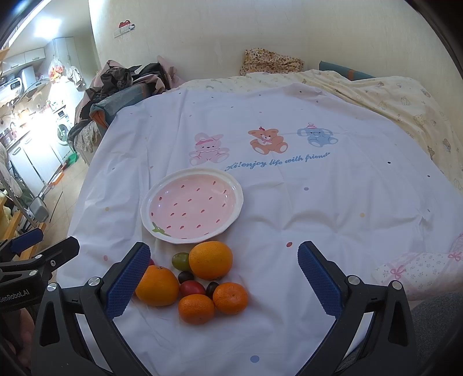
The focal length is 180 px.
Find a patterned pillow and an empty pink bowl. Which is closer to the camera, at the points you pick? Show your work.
Patterned pillow: pixel (272, 62), depth ≈ 129.9 cm
Empty pink bowl: pixel (238, 202), depth ≈ 32.2 cm
Comparison: 32.2 < 129.9
Closer: empty pink bowl
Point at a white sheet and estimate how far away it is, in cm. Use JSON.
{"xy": [289, 202], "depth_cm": 31.9}
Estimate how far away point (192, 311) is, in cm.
17.1
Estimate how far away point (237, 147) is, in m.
0.474
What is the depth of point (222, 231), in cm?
27.4
